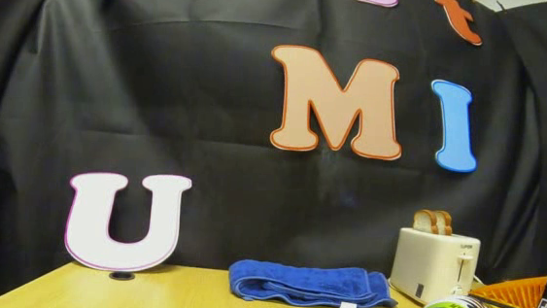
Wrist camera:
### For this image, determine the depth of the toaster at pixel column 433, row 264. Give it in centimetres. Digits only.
52.6

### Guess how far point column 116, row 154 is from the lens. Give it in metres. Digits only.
0.714

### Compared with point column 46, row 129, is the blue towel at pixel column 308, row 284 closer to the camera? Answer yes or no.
Yes

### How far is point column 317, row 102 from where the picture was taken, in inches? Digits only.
30.4

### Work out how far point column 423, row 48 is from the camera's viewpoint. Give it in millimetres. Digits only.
845

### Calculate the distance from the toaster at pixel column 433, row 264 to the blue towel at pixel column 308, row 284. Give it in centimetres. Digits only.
26.3

